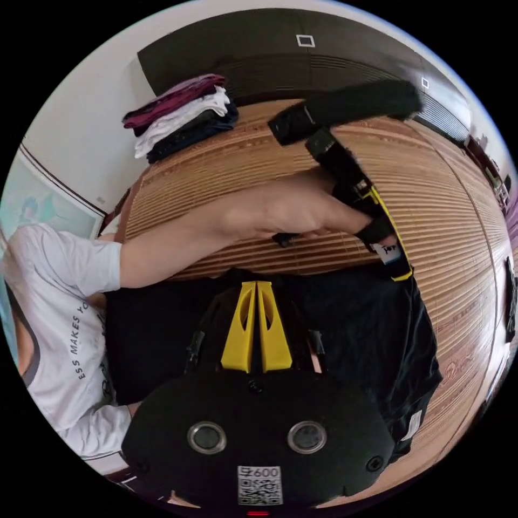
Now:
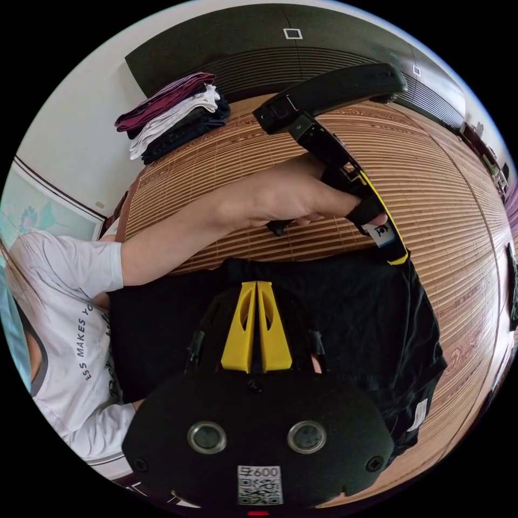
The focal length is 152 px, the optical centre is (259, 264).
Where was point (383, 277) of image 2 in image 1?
[386, 292]
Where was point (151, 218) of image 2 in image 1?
[153, 219]
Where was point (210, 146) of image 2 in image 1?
[217, 150]
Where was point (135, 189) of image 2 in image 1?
[137, 188]
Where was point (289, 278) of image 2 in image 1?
[294, 291]
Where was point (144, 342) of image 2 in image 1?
[141, 347]
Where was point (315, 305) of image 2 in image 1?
[319, 319]
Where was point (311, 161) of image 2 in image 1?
[322, 174]
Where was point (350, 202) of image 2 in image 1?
[361, 220]
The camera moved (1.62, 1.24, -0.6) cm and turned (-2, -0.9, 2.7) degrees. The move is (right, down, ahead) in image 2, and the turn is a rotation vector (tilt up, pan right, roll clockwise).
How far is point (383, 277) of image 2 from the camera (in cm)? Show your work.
Match in image 1: (386, 292)
Lens distortion: too large to triangulate
Depth ≈ 26.5 cm
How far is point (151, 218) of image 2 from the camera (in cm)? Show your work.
Match in image 1: (153, 219)
Lens distortion: too large to triangulate
Depth ≈ 48.5 cm
